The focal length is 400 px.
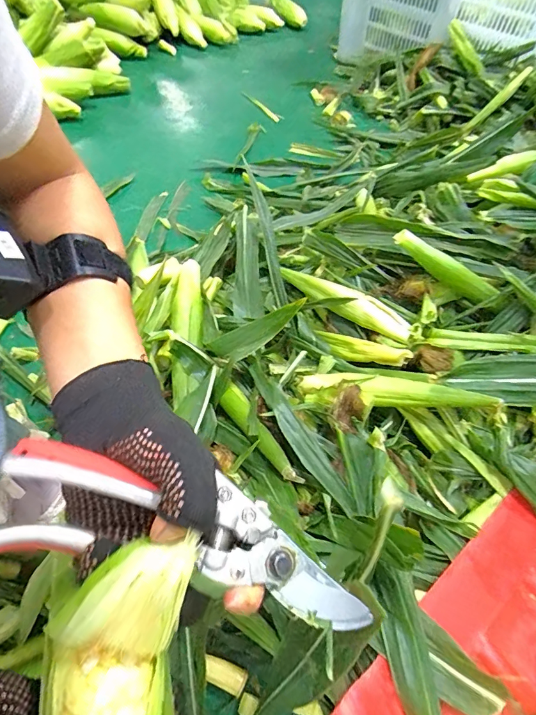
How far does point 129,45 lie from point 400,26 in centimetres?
77.9

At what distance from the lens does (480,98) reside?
95.7 centimetres

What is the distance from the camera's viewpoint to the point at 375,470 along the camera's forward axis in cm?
36.7

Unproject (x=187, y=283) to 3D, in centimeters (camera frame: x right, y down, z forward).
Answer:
(-10.8, -9.9, 53.5)

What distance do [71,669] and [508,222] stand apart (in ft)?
1.917

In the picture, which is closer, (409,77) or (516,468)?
(516,468)

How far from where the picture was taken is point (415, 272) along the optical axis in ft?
1.673

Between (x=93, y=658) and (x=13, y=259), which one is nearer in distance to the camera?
(x=93, y=658)

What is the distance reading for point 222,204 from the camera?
0.766 meters

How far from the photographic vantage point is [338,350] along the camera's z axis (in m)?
0.490

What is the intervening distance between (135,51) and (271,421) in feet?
4.252

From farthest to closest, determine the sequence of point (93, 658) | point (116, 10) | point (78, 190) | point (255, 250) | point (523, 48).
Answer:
point (116, 10) > point (523, 48) > point (255, 250) > point (78, 190) > point (93, 658)

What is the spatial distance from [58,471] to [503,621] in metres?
0.365

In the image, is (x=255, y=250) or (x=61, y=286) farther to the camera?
(x=255, y=250)

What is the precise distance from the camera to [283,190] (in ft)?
2.521

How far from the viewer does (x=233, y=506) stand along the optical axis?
211 mm

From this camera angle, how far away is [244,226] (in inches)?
24.17

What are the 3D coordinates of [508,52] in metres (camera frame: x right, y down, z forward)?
(0.568, -0.722, 0.949)

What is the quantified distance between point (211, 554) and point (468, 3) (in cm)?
151.5

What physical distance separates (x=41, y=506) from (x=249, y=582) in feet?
0.867

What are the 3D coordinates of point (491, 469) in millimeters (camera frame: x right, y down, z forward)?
(211, 106, 380)

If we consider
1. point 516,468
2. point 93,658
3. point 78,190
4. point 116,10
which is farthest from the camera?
point 116,10

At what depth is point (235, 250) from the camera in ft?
1.985
